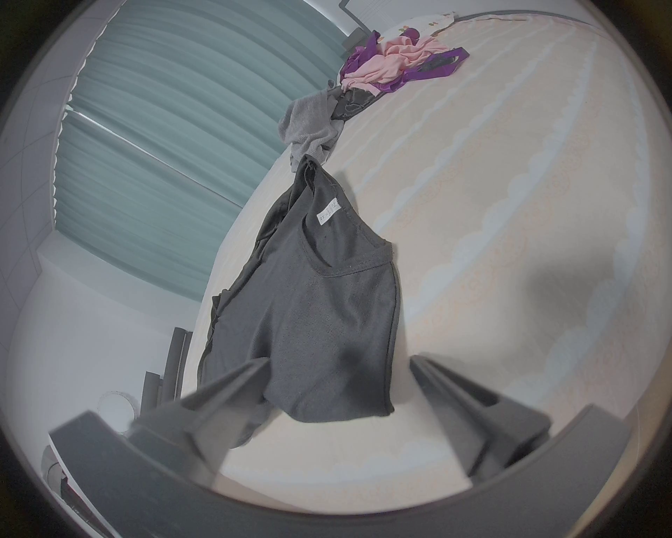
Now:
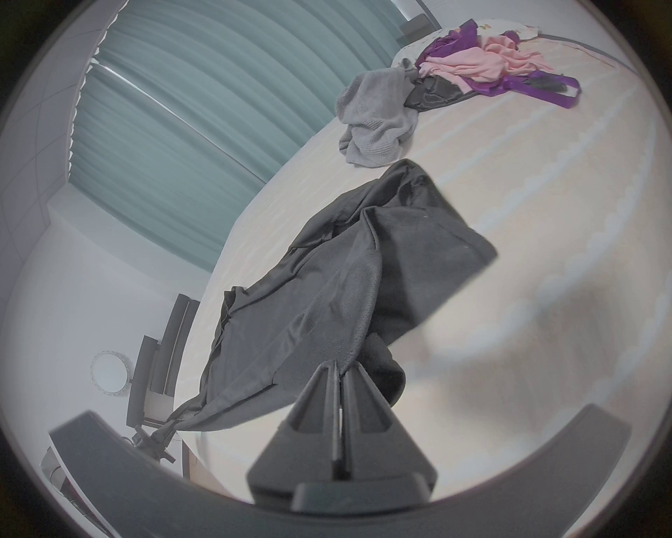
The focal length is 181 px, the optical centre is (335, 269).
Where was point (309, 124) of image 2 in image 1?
[274, 148]
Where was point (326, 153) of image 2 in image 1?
[285, 169]
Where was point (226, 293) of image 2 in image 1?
[214, 298]
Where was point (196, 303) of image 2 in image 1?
[193, 334]
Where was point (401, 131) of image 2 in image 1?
[324, 139]
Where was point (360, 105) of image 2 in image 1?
[292, 127]
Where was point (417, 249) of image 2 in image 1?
[318, 209]
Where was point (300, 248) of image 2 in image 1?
[262, 240]
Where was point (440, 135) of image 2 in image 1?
[353, 134]
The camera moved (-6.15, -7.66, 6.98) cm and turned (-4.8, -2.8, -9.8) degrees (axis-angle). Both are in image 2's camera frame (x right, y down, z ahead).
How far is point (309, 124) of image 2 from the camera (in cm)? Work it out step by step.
In image 1: (274, 148)
Lens distortion: too large to triangulate
Estimated depth ≈ 114.0 cm
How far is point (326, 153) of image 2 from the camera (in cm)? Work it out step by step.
In image 1: (285, 169)
Lens distortion: too large to triangulate
Estimated depth ≈ 50.7 cm
